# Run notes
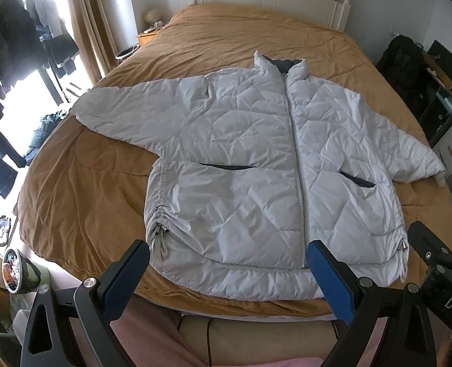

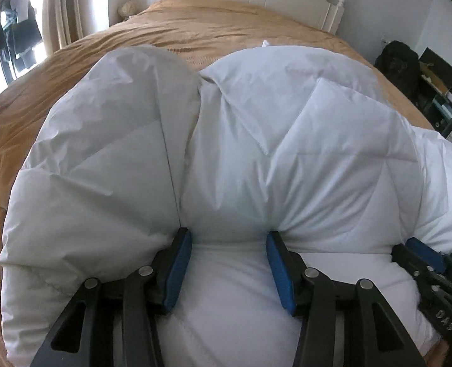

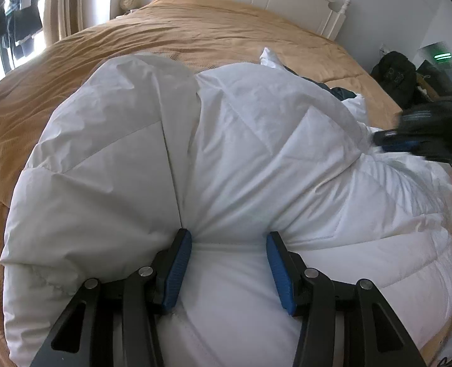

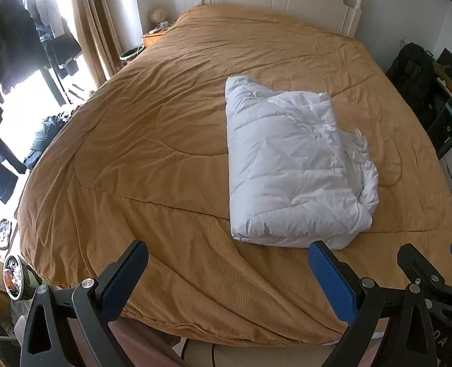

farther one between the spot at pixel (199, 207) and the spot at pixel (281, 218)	the spot at pixel (199, 207)
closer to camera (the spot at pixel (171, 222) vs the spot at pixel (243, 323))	the spot at pixel (243, 323)
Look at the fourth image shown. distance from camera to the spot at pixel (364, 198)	29.1 cm
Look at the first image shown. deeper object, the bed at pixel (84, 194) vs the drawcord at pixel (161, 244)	the bed
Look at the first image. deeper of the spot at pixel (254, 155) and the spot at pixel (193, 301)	the spot at pixel (254, 155)
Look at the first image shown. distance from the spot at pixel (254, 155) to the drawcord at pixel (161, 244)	25.4 cm
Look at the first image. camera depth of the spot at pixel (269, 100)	51.1 cm
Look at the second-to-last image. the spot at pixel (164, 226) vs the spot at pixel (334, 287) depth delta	3.8 cm
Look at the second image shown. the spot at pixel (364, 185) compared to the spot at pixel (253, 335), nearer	the spot at pixel (253, 335)
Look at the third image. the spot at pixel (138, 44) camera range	37.1 cm
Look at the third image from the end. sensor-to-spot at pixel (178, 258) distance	8.5 cm
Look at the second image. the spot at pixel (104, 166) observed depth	8.5 cm
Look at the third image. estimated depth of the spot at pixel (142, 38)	40.1 cm
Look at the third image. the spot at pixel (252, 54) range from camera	46.0 cm
